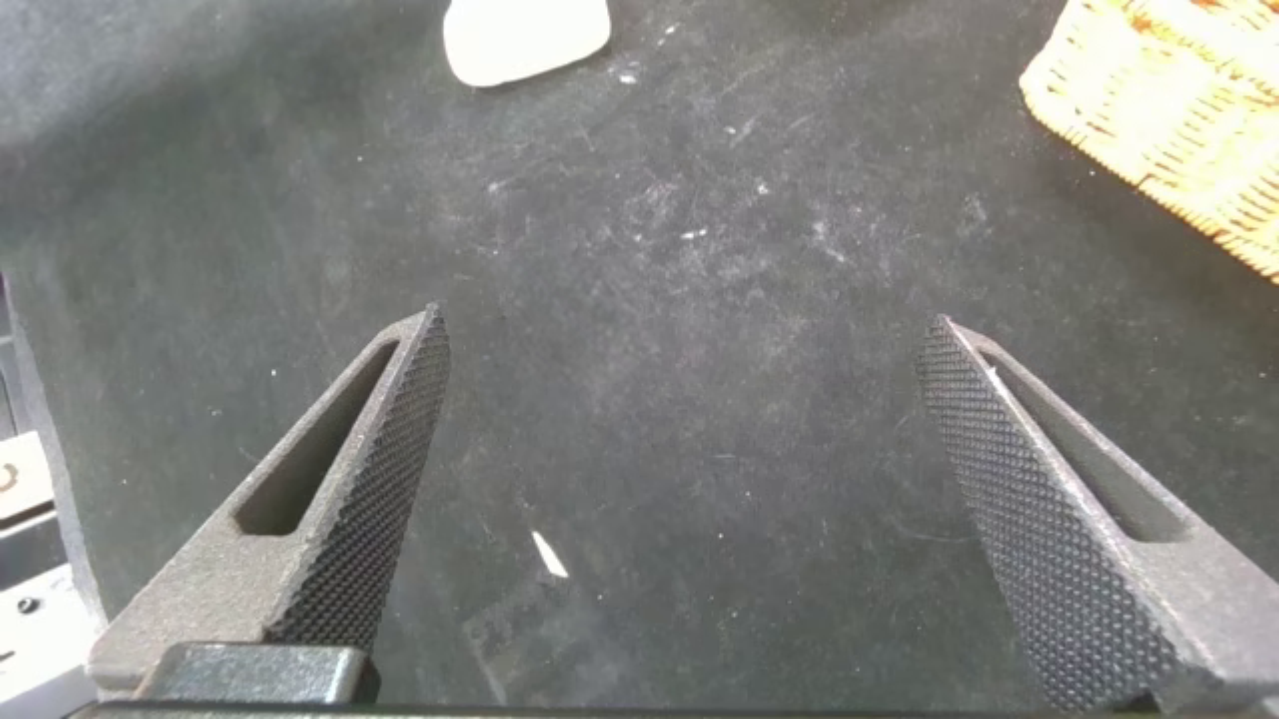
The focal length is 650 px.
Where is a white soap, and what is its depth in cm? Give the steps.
Pixel: (512, 38)
Edge pixels: (444, 43), (602, 43)
Size in the image = 602 - 444 = 158 px
Physical size ≈ 8.4 cm
Distance = focal length · physical size / size in the image = 650 · 8.4 / 158 = 34.6 cm
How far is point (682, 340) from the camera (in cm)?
27.5
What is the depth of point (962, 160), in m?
0.275
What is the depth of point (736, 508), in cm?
24.6
